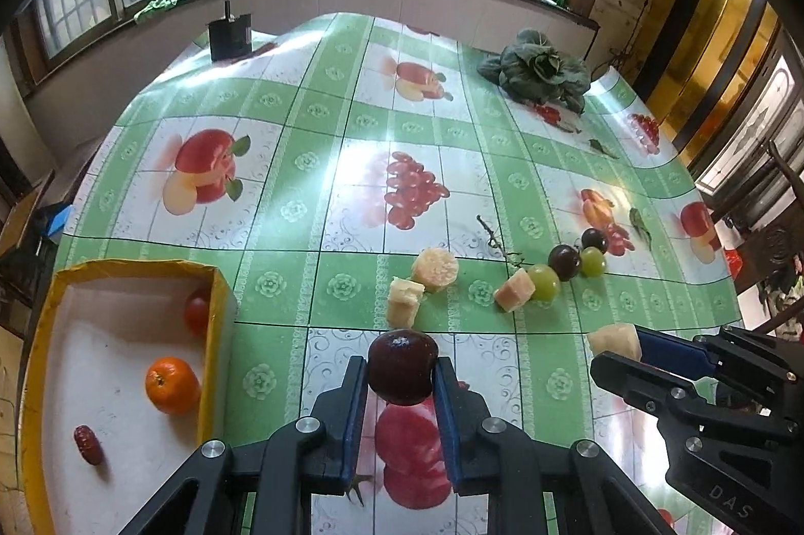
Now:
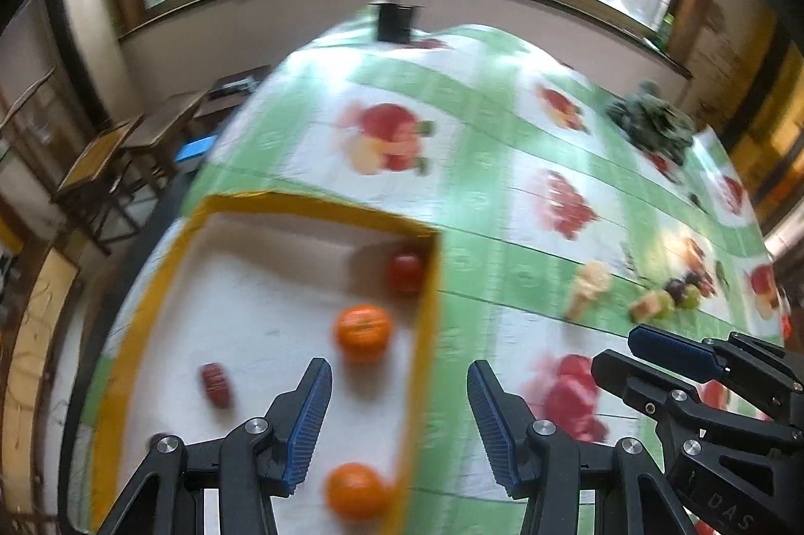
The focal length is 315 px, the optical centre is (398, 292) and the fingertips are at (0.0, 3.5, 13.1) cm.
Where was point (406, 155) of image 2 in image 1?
[219, 182]
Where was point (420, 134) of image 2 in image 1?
[235, 154]
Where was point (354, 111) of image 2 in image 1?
[172, 150]
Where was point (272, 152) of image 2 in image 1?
[108, 212]
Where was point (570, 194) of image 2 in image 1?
[413, 174]
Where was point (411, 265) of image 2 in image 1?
[198, 309]
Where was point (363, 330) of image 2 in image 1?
[160, 384]
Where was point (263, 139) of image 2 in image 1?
[102, 200]
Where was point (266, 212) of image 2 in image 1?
[96, 278]
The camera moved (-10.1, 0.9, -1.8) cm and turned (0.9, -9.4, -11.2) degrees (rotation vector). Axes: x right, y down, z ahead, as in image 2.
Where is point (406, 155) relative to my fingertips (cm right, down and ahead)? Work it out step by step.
Match in image 1: (219, 182)
Lens distortion: too large to triangulate
Depth ~ 26.6 cm
Right of the camera ~ 0.8 cm
Down from the camera ~ -12.4 cm
From the fingertips = (right, down, depth) - fingertips = (0.8, -12.4, 26.6) - (0.0, 3.5, 13.1) = (0.8, -15.9, 13.5) cm
If I closed now, would that point be between the fingertips? no
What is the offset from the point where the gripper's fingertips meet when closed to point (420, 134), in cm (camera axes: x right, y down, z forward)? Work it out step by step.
Match in image 1: (235, 154)
Lens distortion: too large to triangulate
Depth ~ 27.3 cm
Right of the camera ~ 2.1 cm
Down from the camera ~ -15.1 cm
From the fingertips = (right, down, depth) - fingertips = (2.1, -15.1, 27.3) - (0.0, 3.5, 13.1) = (2.1, -18.6, 14.2) cm
If I closed now, would that point be between the fingertips? no
